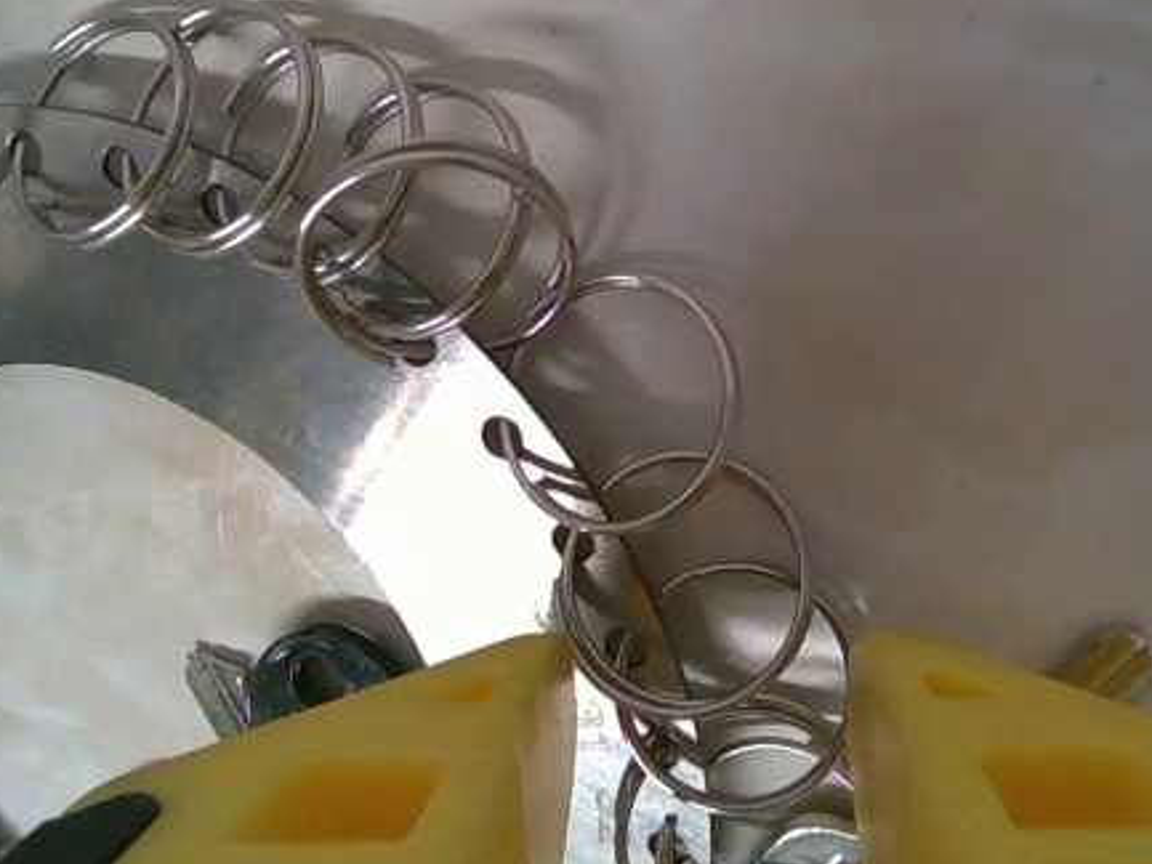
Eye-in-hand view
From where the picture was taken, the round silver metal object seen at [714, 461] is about 9.6 centimeters away.
